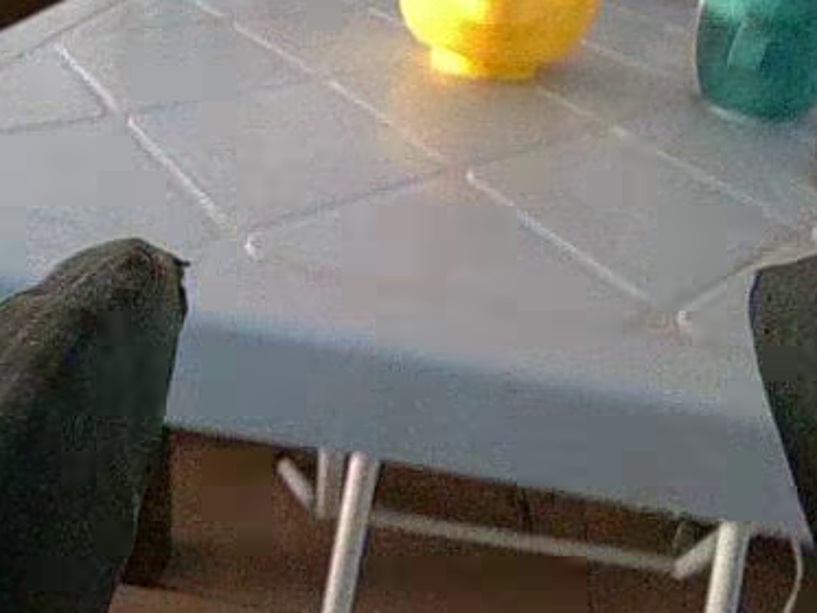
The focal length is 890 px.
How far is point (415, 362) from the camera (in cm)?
24.0
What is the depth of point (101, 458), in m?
0.078
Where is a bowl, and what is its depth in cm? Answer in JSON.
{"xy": [493, 1], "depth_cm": 40.8}
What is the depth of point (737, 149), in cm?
42.0
